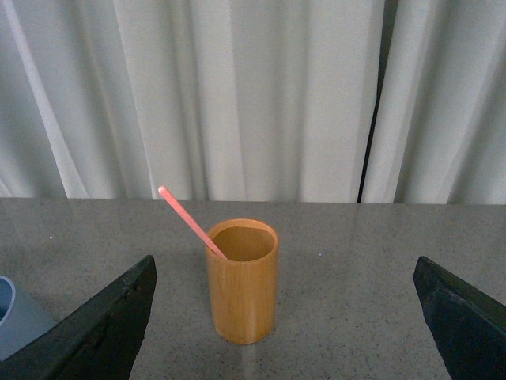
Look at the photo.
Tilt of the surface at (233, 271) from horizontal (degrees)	89 degrees
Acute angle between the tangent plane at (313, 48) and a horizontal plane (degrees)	90 degrees
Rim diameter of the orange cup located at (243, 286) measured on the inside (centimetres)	7.5 cm
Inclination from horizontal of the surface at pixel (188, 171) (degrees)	87 degrees
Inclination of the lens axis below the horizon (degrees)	29 degrees
